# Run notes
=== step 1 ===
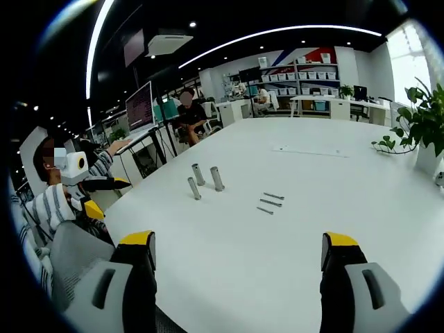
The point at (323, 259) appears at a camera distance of 0.073 m.
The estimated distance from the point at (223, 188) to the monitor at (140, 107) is 0.669 m.
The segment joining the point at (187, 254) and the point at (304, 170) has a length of 0.360 m.
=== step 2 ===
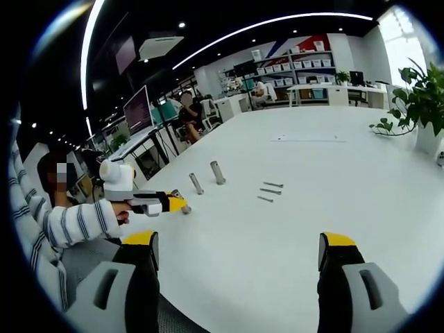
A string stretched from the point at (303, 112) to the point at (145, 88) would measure 0.897 m.
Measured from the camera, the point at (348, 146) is 0.358 m away.
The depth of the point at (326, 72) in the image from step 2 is 3.206 m.
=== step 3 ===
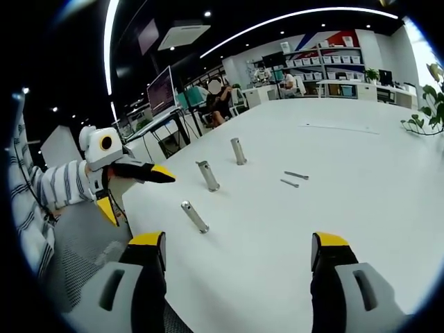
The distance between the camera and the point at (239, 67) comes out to 5.045 m.
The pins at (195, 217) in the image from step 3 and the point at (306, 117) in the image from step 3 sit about 0.555 m from each other.
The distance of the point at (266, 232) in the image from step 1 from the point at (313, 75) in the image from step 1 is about 5.286 m.
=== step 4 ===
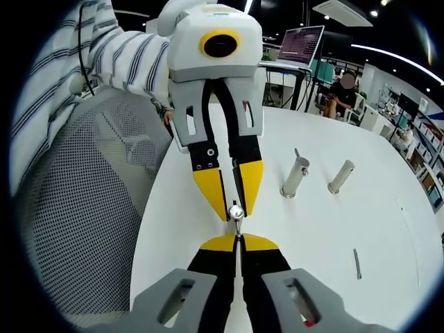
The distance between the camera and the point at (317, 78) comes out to 1.280 m.
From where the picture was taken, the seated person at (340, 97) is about 1.555 m away.
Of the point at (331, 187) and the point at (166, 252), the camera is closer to the point at (166, 252).
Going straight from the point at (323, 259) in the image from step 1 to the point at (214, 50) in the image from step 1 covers 6.259 m.
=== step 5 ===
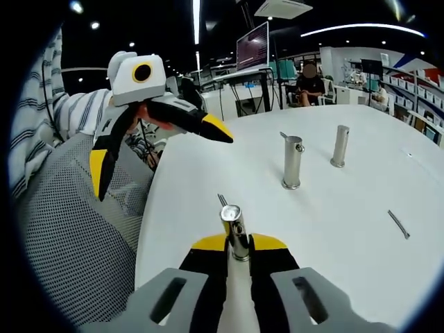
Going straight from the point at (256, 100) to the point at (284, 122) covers 1.872 m.
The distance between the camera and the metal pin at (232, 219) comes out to 0.083 m.
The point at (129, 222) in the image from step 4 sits 0.175 m from the camera.
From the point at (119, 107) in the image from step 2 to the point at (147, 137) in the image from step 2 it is 5.458 m.
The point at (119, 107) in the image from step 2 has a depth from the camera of 3.924 m.
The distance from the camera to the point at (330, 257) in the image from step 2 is 0.064 m.
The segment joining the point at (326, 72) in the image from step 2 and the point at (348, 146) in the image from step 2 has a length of 4.970 m.
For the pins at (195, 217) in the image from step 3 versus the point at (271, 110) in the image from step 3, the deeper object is the point at (271, 110) in the image from step 3.
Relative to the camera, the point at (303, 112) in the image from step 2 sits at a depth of 0.773 m.
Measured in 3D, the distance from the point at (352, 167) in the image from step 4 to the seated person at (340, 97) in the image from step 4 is 2.268 m.
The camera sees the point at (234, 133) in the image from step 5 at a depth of 0.382 m.
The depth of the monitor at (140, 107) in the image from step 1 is 0.648 m.
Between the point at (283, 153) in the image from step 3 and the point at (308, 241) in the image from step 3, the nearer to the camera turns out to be the point at (308, 241) in the image from step 3.
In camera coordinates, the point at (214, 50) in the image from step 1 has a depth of 4.244 m.
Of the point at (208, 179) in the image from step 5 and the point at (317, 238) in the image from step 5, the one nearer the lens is the point at (317, 238) in the image from step 5.
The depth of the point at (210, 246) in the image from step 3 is 0.194 m.
